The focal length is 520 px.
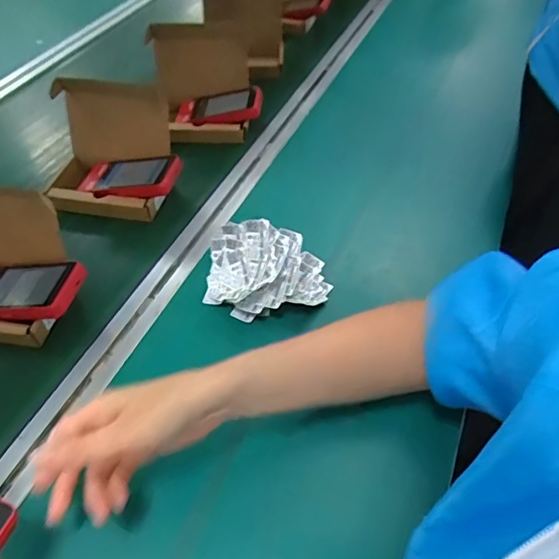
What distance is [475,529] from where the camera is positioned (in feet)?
0.93

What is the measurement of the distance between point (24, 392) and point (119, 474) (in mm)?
162

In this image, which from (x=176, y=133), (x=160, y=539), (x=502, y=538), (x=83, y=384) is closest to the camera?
(x=502, y=538)

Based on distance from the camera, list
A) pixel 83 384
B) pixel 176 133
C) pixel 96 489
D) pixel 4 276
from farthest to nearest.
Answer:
pixel 176 133 → pixel 4 276 → pixel 83 384 → pixel 96 489

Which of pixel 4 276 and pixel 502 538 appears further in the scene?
pixel 4 276

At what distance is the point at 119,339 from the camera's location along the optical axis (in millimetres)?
515

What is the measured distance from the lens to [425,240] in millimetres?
1340

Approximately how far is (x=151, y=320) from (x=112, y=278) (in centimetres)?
9.4

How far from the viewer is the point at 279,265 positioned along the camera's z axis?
19.54 inches

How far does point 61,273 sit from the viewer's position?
1.702 ft

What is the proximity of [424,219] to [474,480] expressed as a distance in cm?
104.3

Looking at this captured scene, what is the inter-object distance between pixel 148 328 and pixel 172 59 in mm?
466

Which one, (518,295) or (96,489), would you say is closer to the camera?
(518,295)

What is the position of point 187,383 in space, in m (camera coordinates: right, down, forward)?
(-0.063, 0.071, 0.351)

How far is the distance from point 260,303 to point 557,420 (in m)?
0.31

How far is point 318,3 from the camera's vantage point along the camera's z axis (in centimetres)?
108.0

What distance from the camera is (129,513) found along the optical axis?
395 millimetres

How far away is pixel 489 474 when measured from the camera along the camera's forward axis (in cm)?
28.3

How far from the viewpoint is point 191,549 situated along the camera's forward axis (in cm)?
40.1

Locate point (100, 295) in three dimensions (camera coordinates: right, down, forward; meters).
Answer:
(-0.192, 0.017, 0.554)

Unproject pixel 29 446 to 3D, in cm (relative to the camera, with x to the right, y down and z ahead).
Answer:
(-21.1, 14.1, 43.7)

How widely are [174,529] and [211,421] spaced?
109 millimetres

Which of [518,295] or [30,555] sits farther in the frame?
[30,555]
